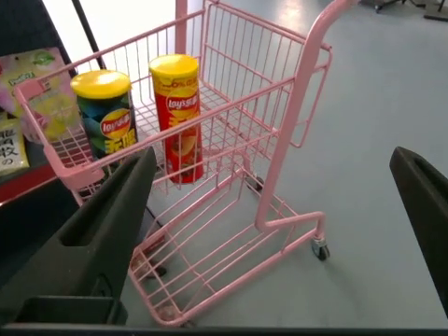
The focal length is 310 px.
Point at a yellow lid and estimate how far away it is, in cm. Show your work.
Location: (101, 84)
Edge pixels: (71, 84), (130, 84)
Size in pixels = 130 - 71 = 59 px
True size: about 6.7 cm
Depth = focal length * true size / size in pixels = 310 * 6.7 / 59 = 35.2 cm
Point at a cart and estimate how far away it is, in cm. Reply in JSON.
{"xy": [231, 228], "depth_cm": 105.2}
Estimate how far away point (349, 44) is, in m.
1.99
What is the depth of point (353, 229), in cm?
108.6
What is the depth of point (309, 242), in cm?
104.6
